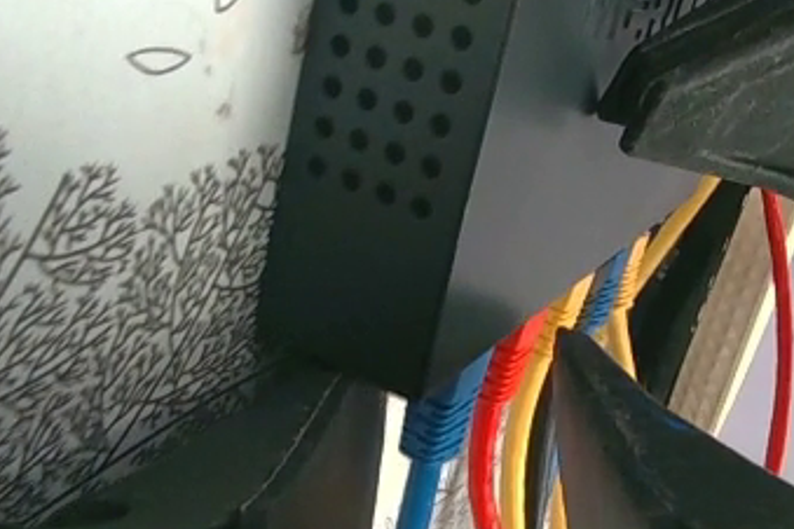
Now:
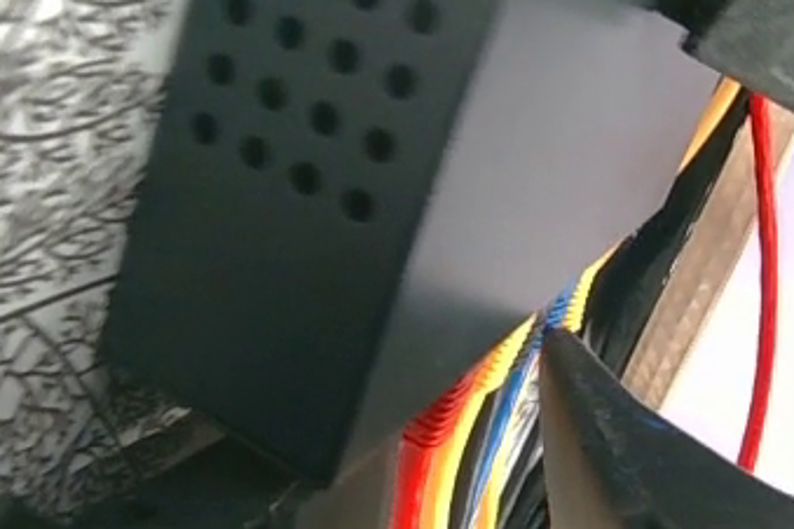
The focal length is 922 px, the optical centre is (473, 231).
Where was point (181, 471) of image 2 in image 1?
on the gripper
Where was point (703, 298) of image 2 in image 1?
[731, 343]
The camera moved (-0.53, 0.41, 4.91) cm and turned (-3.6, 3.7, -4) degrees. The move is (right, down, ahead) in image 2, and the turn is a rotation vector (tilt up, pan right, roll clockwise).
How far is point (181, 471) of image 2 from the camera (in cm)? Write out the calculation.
In image 1: it moves with the camera, so can't triangulate
Depth by eye: about 8.5 cm
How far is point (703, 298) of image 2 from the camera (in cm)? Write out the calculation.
In image 1: (731, 343)
Lens distortion: small
Corrected for the turn = (731, 343) rotated by (3.6, -3.7, 4) degrees = (660, 299)
Shift in x = 660 - 703 = -43 px
Pixels from centre = 660 - 473 = 187 px
Depth = (focal length * move right - pixels from centre * move ahead) / shift = (922 * (-0.53) - 187 * 4.91) / (-43) = (-488.66 - 918.17) / (-43) = -1406.83 / (-43) = 32.7 cm
